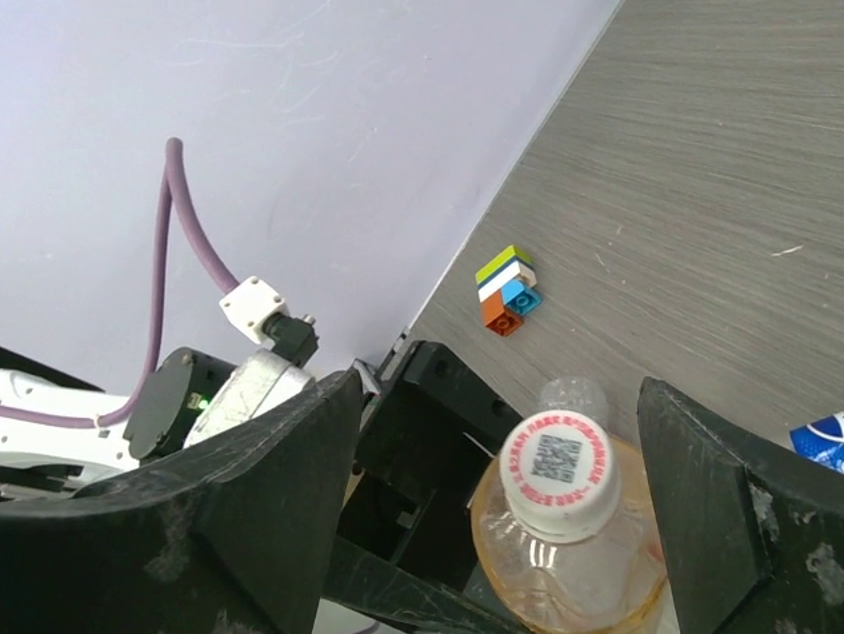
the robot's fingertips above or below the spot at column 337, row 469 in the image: above
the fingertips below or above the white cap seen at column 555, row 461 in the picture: above
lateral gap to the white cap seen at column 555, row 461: 0.6 inches to the right
